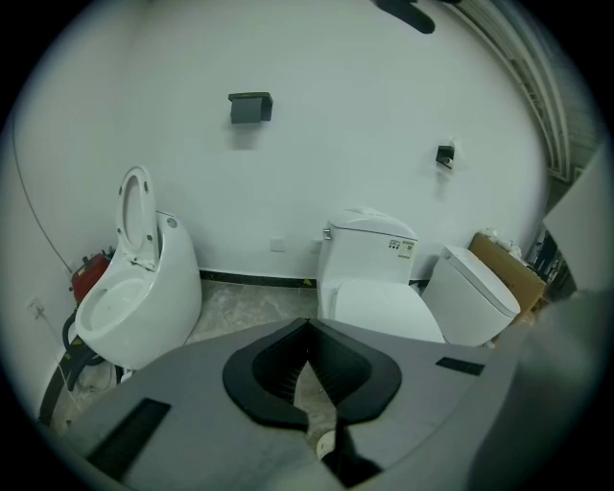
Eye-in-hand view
- If you measured straight from pixel (206,142) to the toilet @ (385,307) with a ruler, what would you get?
- 1.104 m.
- Estimate the real-world distance between pixel (359,212) and pixel (236,176).
- 0.654 m.
- If you measured from the camera, would the toilet @ (385,307) or pixel (331,160) be closer?
- The toilet @ (385,307).
- Tell me which of pixel (236,176) and pixel (359,212) is more distant from the lens.
- Pixel (236,176).
- From where the camera sits, does pixel (281,222) lie nearer than pixel (285,134)?
- No.
- the depth at pixel (258,154)?
- 0.660 m.
- I want to know how far pixel (206,142) is from the camera.
- 0.597 m.
- What is the distance between pixel (258,154) and pixel (331,160), measured point to point?
- 0.379 m.
